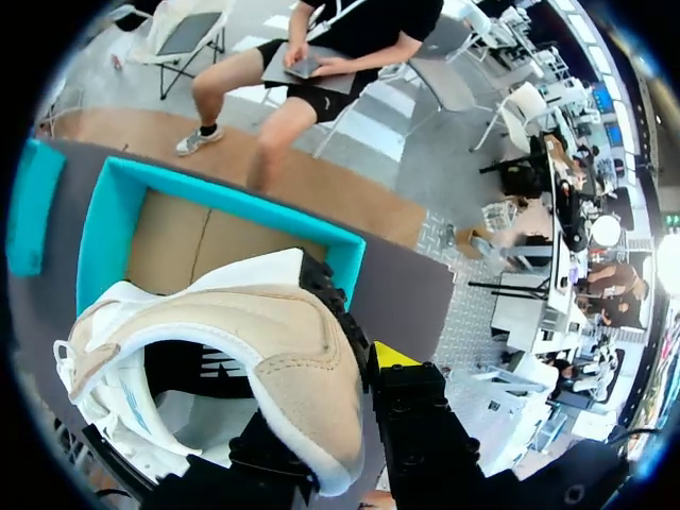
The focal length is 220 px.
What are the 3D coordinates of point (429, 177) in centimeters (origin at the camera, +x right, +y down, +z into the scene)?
(52.5, -59.1, 144.8)

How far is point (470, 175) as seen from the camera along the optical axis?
162.2 cm

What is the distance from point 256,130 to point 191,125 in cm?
39.5

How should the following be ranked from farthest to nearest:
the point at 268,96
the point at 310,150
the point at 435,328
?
1. the point at 310,150
2. the point at 268,96
3. the point at 435,328

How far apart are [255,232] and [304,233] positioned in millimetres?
91

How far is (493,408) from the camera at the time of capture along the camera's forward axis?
1959 millimetres

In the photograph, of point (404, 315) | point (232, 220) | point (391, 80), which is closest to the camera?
point (232, 220)

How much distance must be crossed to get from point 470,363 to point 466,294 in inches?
26.85

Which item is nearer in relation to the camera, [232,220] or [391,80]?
[232,220]

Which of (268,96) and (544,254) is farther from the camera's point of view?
(544,254)

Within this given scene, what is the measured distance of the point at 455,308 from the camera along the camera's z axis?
5.131 feet

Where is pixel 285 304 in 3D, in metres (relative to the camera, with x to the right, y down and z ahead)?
(-0.029, 0.017, 0.087)

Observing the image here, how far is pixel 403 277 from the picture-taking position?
1.467 feet

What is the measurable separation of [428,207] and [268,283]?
149.6 cm

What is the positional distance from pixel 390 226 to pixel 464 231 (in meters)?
0.578

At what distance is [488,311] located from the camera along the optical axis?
174.2 centimetres

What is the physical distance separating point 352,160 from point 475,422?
2.923 metres

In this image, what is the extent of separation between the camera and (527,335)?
138.8 cm

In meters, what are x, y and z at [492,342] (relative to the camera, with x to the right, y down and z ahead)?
(1.348, 0.800, 1.804)

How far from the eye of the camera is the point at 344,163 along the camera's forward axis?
1.210m

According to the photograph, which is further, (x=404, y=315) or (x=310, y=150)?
(x=310, y=150)

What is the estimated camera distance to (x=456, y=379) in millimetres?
1390

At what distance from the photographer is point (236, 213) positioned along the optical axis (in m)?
0.295
